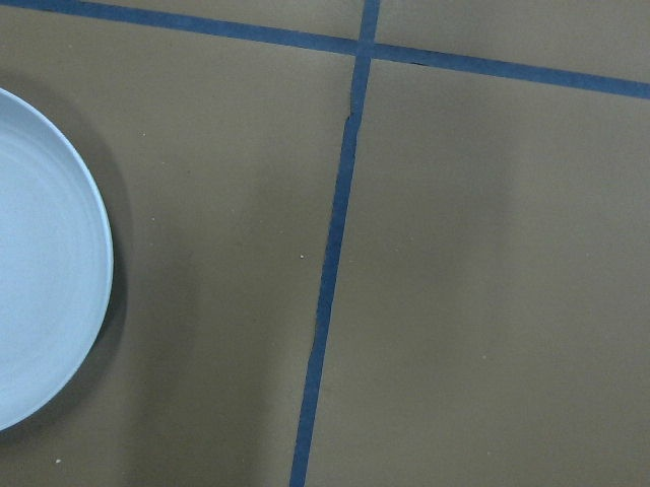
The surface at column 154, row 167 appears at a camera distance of 310 mm.
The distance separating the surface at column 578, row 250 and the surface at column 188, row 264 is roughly 257 mm.
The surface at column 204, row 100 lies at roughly 309 mm from the camera.
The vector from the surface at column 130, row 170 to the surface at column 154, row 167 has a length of 16 mm.
